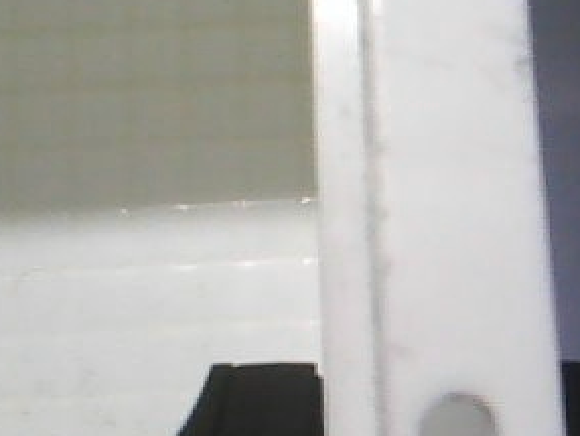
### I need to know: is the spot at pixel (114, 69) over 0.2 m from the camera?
yes

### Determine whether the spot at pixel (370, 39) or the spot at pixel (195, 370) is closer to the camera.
spot at pixel (370, 39)

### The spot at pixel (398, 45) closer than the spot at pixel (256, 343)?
yes

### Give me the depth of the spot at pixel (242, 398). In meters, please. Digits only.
0.101

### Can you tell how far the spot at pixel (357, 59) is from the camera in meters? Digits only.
0.094

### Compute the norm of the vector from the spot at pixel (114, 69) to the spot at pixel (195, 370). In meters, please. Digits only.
0.094

